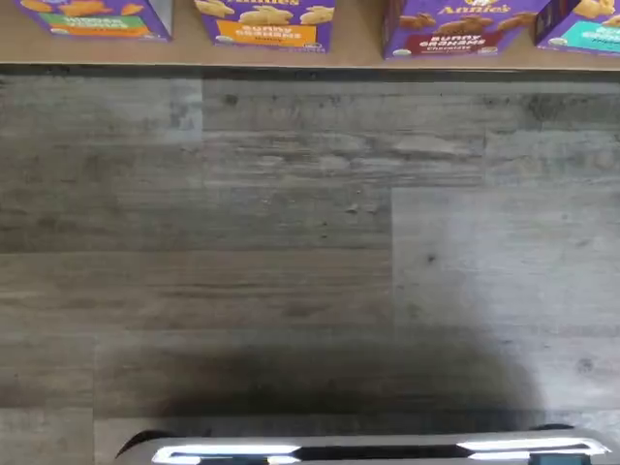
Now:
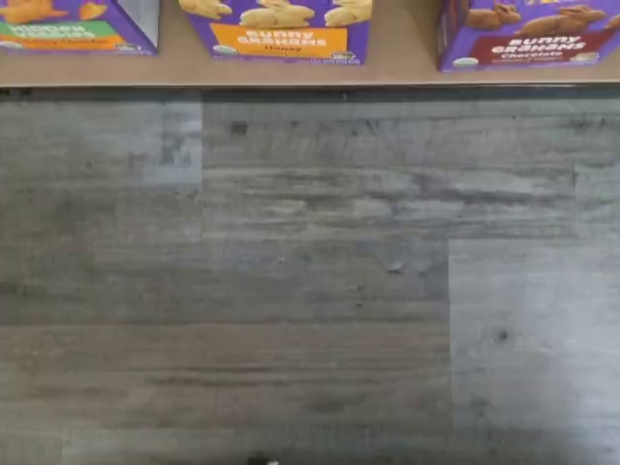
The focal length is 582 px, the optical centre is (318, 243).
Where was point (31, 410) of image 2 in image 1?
[68, 318]
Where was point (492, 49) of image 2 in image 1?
[420, 44]
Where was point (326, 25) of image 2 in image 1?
[301, 23]
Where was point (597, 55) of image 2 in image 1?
[496, 49]
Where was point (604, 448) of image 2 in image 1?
[504, 341]
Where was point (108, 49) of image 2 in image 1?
[134, 37]
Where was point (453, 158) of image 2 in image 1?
[396, 125]
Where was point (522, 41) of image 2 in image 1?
[440, 38]
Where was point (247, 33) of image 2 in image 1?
[243, 27]
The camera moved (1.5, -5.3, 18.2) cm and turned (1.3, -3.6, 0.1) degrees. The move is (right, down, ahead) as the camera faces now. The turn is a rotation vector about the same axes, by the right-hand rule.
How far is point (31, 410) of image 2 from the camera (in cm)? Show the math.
Match in image 1: (68, 318)
Lens distortion: small
With the camera's turn undone = (68, 318) rotated by (-1.3, 3.6, -0.1) degrees = (110, 330)
Parallax in y = 330 - 410 = -80 px
Pixels from centre = 330 - 243 = 87 px
Depth = (focal length × move down - pixels from centre × move ahead) / parallax = (582 × (-5.3) - 87 × 18.2) / (-80) = (-3084.6 - 1583.4) / (-80) = -4668 / (-80) = 58.4 cm
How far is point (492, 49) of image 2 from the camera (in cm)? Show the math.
Match in image 1: (420, 44)
Lens distortion: small
With the camera's turn undone = (420, 44) rotated by (-1.3, 3.6, -0.1) degrees = (457, 56)
Parallax in x = 457 - 492 = -35 px
Pixels from centre = 457 - 318 = 139 px
Depth = (focal length × move right - pixels from centre × move ahead) / parallax = (582 × 1.5 - 139 × 18.2) / (-35) = (873 - 2529.8) / (-35) = -1656.8 / (-35) = 47.3 cm
